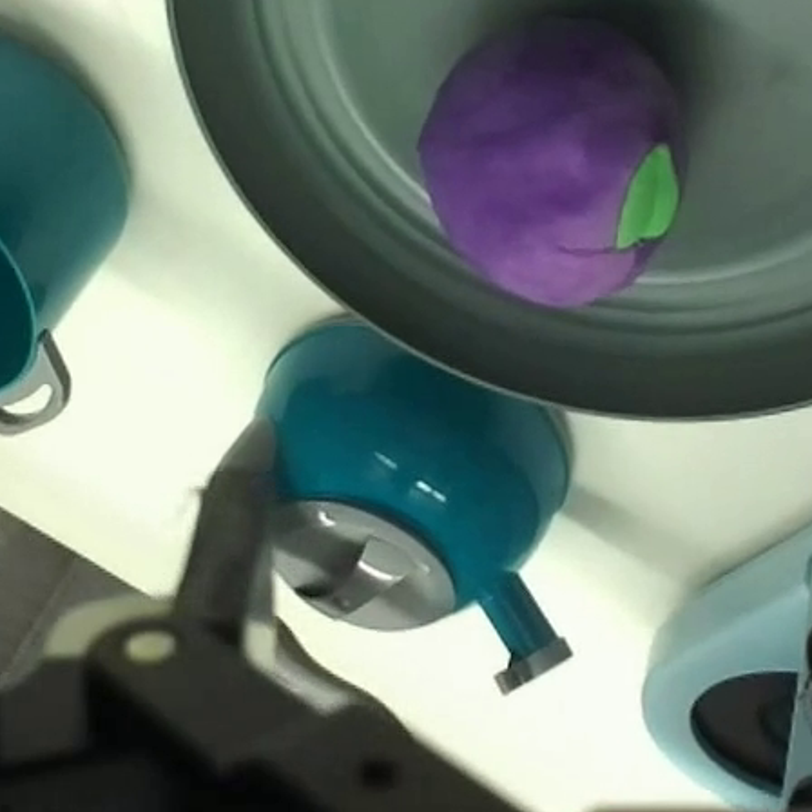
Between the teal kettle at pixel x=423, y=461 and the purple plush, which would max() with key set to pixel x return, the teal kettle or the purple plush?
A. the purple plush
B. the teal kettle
A
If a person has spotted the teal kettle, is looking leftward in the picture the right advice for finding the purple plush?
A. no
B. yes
A
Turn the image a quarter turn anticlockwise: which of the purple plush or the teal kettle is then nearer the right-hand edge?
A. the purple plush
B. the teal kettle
B
